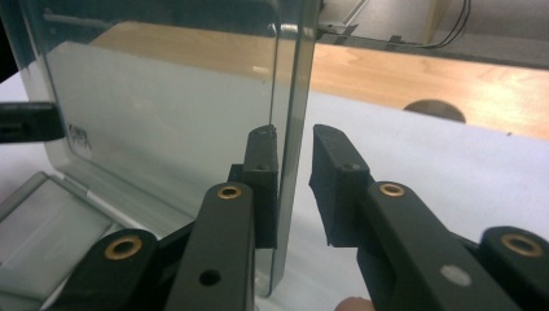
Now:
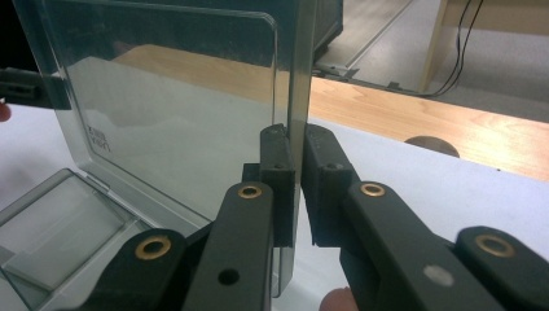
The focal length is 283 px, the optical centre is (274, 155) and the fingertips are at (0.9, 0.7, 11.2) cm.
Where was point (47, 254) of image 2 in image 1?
[31, 265]
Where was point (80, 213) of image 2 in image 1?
[60, 219]
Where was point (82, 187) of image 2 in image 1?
[58, 191]
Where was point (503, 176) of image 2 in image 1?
[514, 141]
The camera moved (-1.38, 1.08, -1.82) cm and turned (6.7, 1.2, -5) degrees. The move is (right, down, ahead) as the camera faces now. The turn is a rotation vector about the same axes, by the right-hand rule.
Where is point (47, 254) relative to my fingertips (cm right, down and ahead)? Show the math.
Match in image 1: (31, 265)
Lens distortion: small
Without the rotation = (31, 265) rotated by (-6.7, -1.2, 5) degrees = (-3, 284)
Disparity in x = -3 - 47 = -50 px
Pixels from centre = -3 - 274 = -277 px
Depth = (focal length · move right - pixels from centre · move ahead) / disparity = (283 · (-1.38) - (-277) · (-1.82)) / (-50) = (-390.54 - 504.14) / (-50) = -894.68 / (-50) = 17.9 cm
Right of the camera ≈ -14.5 cm
Down from the camera ≈ 6.4 cm
From the fingertips = (right, down, depth) - fingertips = (-14.5, 6.4, 17.9) - (0.9, 0.7, 11.2) = (-15.4, 5.7, 6.7) cm
Between the fingers? no
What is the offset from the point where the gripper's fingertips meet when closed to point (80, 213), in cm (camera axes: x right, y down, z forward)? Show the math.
Match in image 1: (60, 219)
Lens distortion: small
Without the rotation = (60, 219) rotated by (-6.7, -1.2, 5) degrees = (37, 236)
Disparity in x = 37 - 80 = -43 px
Pixels from centre = 37 - 274 = -237 px
Depth = (focal length · move right - pixels from centre · move ahead) / disparity = (283 · (-1.38) - (-237) · (-1.82)) / (-43) = (-390.54 - 431.34) / (-43) = -821.88 / (-43) = 19.1 cm
Right of the camera = (x - centre x) · depth / focal length = (80 - 274) · 19.1 / 283 = -13.1 cm
Down from the camera = (y - centre y) · depth / focal length = (213 - 155) · 19.1 / 283 = 3.9 cm
From the fingertips = (right, down, depth) - fingertips = (-13.1, 3.9, 19.1) - (0.9, 0.7, 11.2) = (-14.0, 3.2, 7.9) cm
Between the fingers? no
